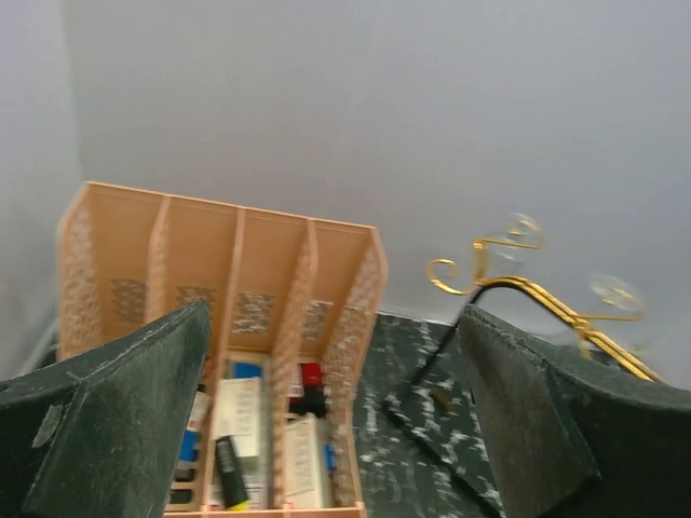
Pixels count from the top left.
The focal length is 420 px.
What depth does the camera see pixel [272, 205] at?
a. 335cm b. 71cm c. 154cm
b. 71cm
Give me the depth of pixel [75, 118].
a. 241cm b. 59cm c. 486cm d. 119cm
b. 59cm
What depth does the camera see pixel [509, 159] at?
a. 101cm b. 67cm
b. 67cm
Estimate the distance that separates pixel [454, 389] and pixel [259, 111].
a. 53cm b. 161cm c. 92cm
a. 53cm
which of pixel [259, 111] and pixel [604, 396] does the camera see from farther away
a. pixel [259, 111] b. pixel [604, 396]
a. pixel [259, 111]
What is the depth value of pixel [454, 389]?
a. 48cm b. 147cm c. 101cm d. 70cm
d. 70cm
